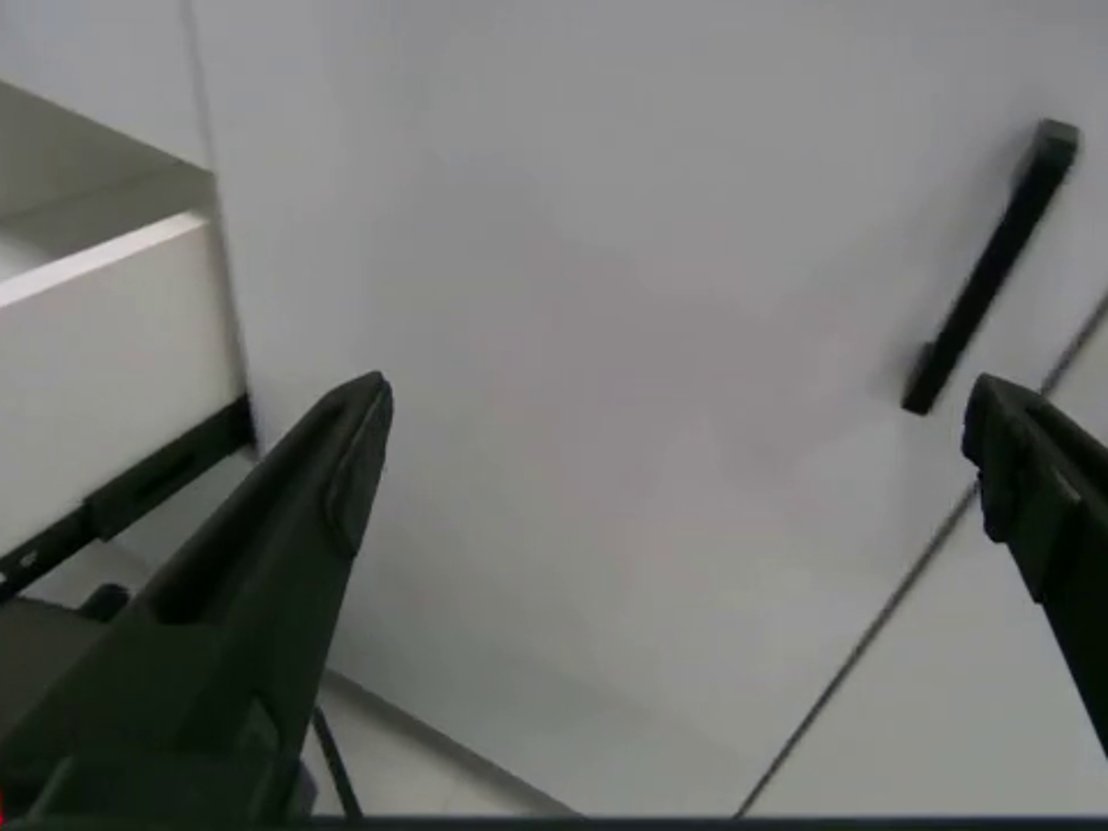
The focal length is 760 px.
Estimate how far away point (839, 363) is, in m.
0.291
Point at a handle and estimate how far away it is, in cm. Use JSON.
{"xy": [1058, 137], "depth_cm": 21.1}
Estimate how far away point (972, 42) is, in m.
0.216
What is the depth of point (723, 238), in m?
0.282
